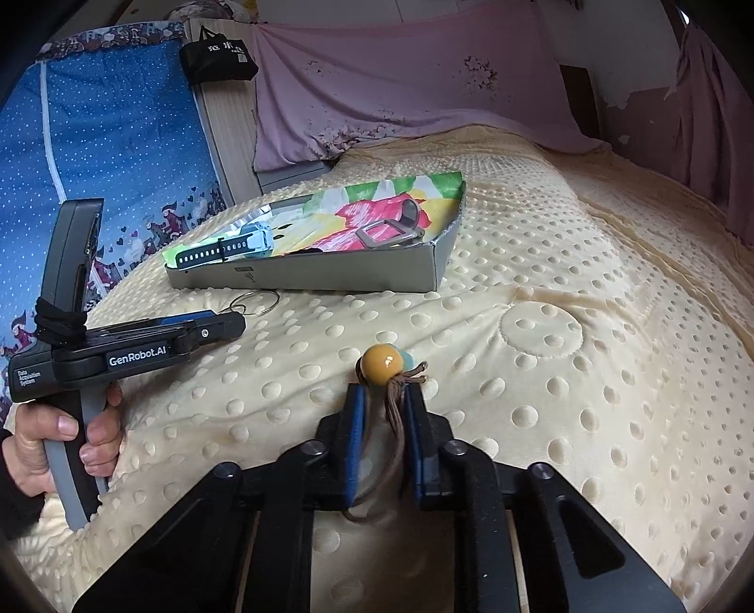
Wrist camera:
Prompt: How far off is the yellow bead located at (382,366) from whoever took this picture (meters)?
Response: I'd say 0.12 meters.

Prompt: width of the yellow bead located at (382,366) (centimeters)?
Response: Probably around 2 centimeters.

